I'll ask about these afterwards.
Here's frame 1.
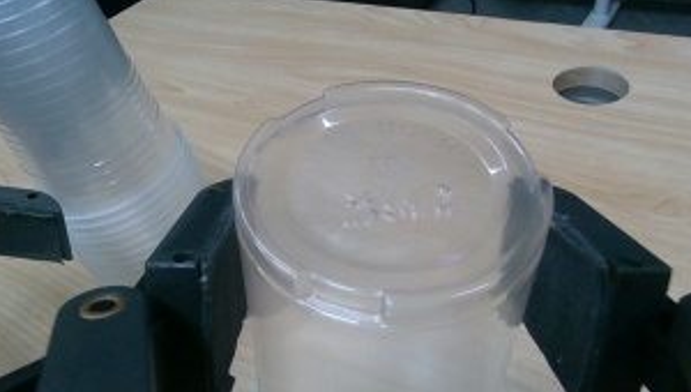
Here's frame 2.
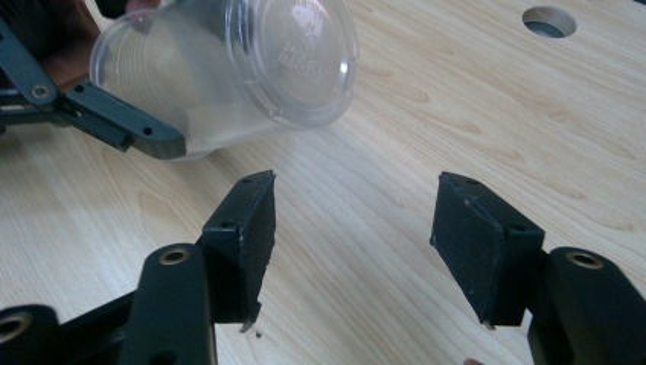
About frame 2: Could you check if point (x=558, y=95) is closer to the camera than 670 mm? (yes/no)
Yes.

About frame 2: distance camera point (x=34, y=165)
264 mm.

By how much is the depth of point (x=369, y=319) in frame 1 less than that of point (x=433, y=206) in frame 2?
171 mm.

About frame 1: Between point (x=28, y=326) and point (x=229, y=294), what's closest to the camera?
Point (x=229, y=294).

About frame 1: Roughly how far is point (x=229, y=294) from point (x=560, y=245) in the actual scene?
52 mm.

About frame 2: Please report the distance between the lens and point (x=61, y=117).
120 mm.

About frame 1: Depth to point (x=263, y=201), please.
73 mm.

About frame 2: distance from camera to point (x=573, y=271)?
62 mm.

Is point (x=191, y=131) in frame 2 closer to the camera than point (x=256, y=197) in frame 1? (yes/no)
No.

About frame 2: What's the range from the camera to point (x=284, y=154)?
261 mm.

